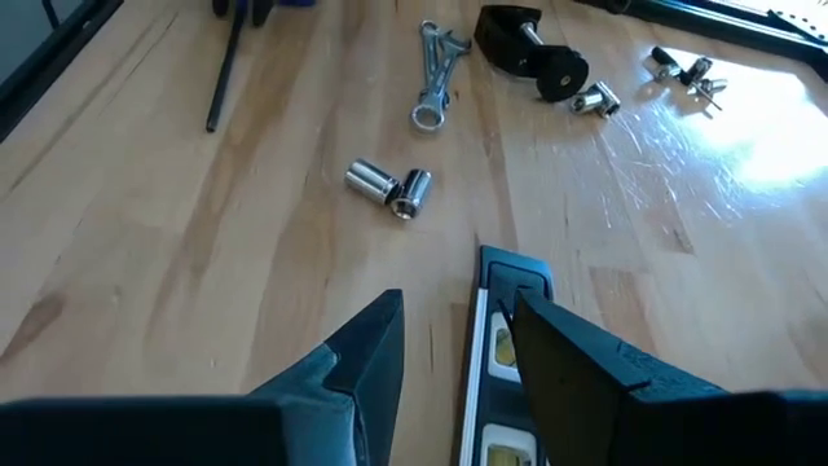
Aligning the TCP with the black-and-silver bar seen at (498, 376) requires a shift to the right.
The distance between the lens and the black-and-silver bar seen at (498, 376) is 18.3 cm.
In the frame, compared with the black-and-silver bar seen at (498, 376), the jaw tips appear higher.
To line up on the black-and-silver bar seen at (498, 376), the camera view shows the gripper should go down.
